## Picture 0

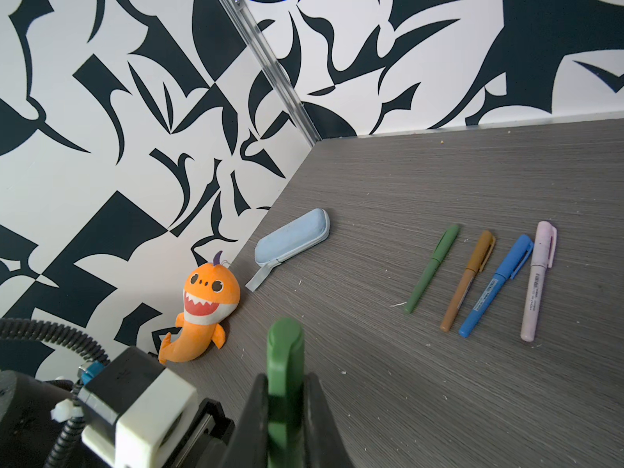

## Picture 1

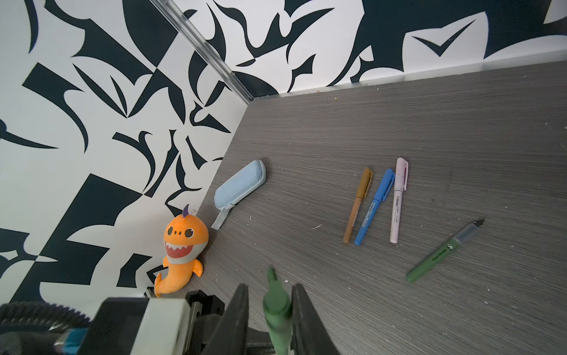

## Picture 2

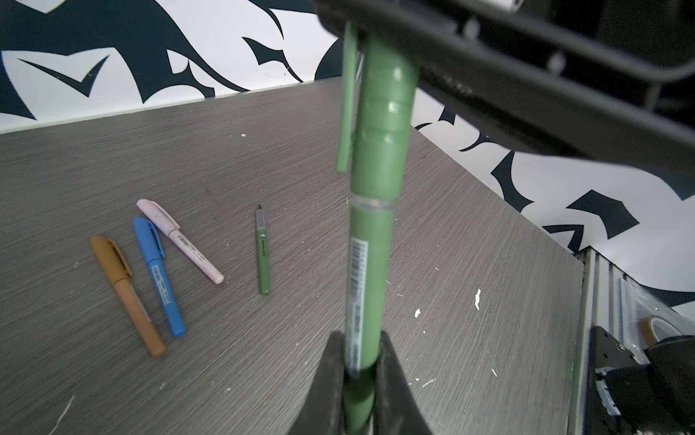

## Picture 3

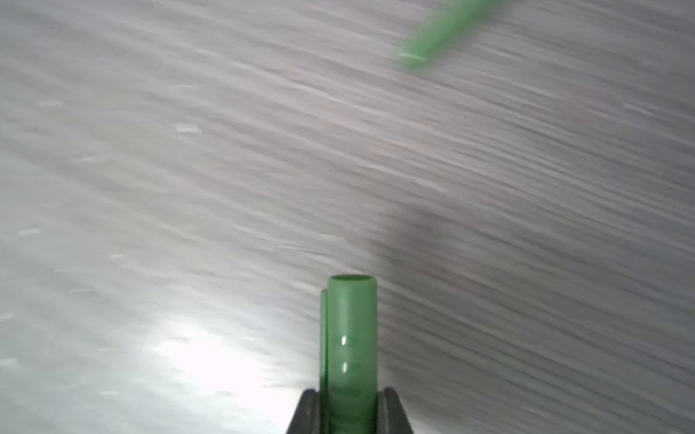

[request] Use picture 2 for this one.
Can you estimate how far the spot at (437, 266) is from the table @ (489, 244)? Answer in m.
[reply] 0.143 metres
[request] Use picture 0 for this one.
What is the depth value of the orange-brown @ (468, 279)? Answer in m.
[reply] 0.347 metres
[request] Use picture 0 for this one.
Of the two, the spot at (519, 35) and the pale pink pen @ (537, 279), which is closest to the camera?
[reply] the pale pink pen @ (537, 279)
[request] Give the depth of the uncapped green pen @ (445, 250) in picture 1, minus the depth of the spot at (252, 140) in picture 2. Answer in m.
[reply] -0.160 metres
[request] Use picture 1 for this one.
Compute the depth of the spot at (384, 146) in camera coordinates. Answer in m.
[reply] 0.391 metres
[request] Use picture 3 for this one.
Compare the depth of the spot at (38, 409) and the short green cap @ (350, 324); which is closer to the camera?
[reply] the short green cap @ (350, 324)
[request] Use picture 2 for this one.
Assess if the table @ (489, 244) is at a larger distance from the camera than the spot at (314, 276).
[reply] yes
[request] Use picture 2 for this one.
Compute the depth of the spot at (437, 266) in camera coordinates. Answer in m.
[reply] 0.388 metres
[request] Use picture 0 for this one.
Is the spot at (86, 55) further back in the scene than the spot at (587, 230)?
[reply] yes
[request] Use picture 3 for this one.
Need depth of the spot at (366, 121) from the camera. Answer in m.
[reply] 0.126 metres
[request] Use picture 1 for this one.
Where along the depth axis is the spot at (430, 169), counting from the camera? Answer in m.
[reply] 0.327 metres
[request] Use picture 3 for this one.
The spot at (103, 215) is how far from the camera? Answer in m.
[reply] 0.142 metres
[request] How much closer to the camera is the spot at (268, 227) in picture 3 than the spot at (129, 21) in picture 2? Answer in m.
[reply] 0.216 metres
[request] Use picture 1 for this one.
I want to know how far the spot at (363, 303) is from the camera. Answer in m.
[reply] 0.309 metres
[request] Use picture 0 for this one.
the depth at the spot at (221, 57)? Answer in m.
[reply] 0.615 metres
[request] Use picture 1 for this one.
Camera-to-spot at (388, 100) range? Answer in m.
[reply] 0.426 metres
